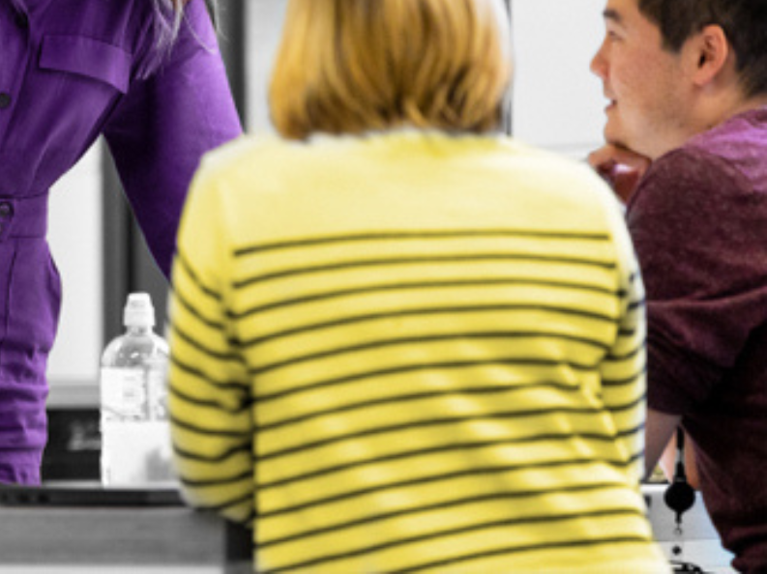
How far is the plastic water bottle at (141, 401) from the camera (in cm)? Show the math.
Opposite edges: (129, 294), (138, 487)
Physical span ~ 21.8 cm
Span in pixels = sqrt((138 - 129)**2 + (487 - 294)**2) = 193 px
Focal length ~ 5340 px
Distance from the camera = focal length * physical span / span in pixels = 5340 * 21.8 / 193 = 603.2 cm
